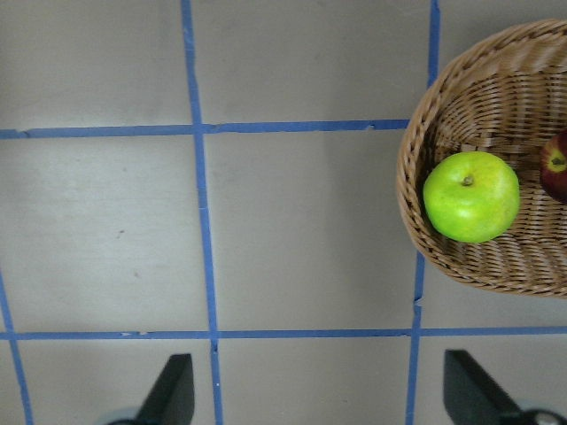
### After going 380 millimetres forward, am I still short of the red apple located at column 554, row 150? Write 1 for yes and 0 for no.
0

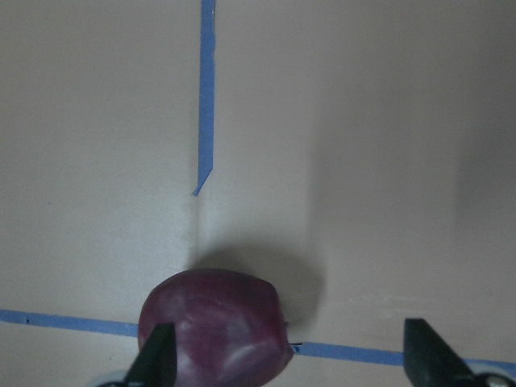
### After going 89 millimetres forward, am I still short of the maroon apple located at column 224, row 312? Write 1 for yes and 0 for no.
0

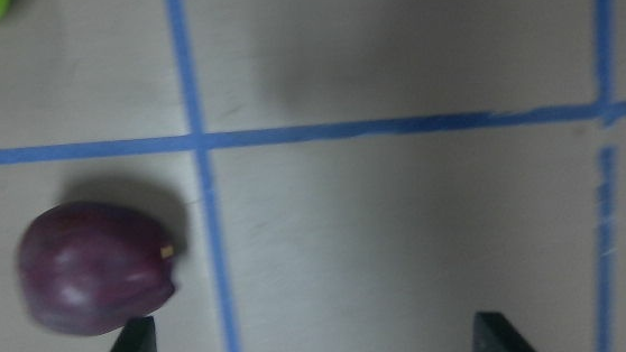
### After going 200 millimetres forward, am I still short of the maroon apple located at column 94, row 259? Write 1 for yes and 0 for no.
0

